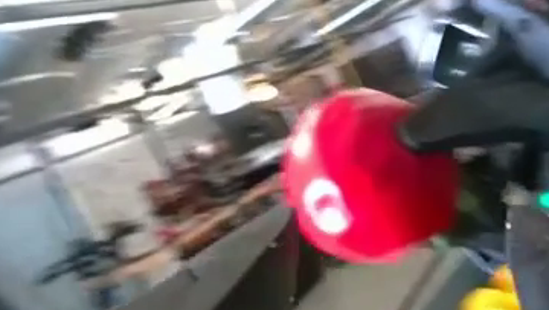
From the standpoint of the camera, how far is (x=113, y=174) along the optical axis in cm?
462.8

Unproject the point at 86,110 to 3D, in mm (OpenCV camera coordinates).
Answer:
(-1670, -406, 4822)

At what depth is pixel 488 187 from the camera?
0.240m

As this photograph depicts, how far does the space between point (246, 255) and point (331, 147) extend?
0.323ft

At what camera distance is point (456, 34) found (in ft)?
0.832

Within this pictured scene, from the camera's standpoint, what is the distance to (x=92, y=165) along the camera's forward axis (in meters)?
4.614

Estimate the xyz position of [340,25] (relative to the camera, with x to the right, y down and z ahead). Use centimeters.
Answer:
(70.4, -136.7, 513.6)

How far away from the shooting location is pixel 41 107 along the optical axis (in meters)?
4.745

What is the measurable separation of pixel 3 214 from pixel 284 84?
8.686ft

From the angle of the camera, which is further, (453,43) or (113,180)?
(113,180)

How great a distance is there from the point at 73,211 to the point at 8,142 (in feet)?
2.653

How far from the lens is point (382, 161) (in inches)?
6.65

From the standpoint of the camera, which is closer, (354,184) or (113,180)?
(354,184)

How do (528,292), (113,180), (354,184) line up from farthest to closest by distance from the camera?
1. (113,180)
2. (354,184)
3. (528,292)

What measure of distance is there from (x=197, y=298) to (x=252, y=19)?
210.77 inches

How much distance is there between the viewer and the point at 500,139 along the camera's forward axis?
170 millimetres

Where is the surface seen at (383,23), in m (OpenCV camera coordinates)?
(1.144, -1.379, 5.045)

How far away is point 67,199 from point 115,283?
4.306 ft

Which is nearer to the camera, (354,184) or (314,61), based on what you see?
(354,184)

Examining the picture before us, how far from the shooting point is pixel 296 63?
205.15 inches

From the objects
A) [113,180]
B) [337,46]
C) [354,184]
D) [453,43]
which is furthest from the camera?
[337,46]

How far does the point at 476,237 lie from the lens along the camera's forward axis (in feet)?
0.715
